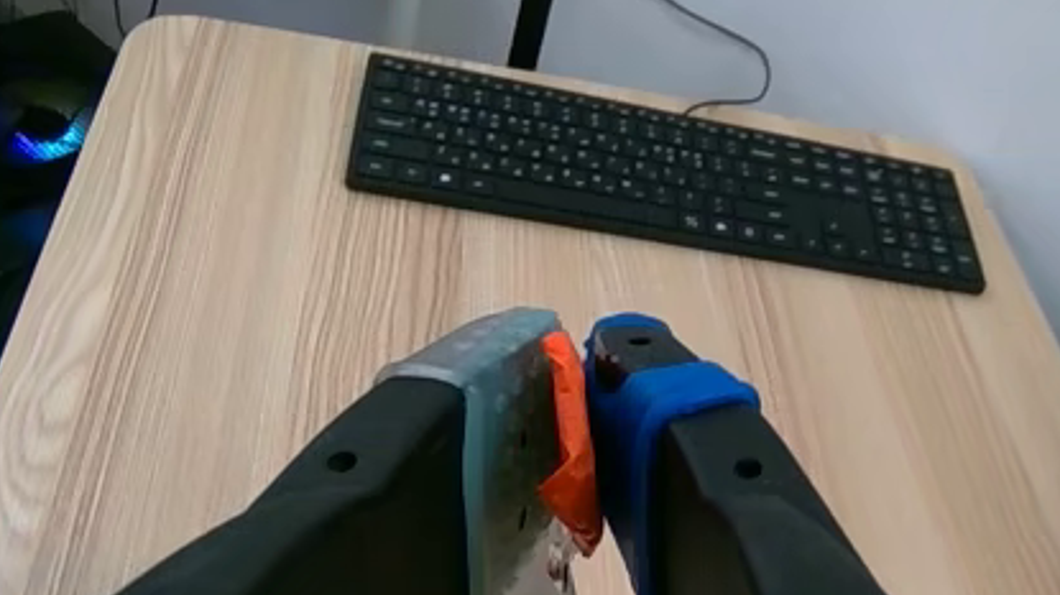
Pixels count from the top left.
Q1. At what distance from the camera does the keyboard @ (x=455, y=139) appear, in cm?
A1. 60 centimeters

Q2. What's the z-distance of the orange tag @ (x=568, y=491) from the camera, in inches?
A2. 5 inches

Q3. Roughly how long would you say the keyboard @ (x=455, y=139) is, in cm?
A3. 41 centimeters

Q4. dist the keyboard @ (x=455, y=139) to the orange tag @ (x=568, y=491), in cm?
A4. 51 centimeters

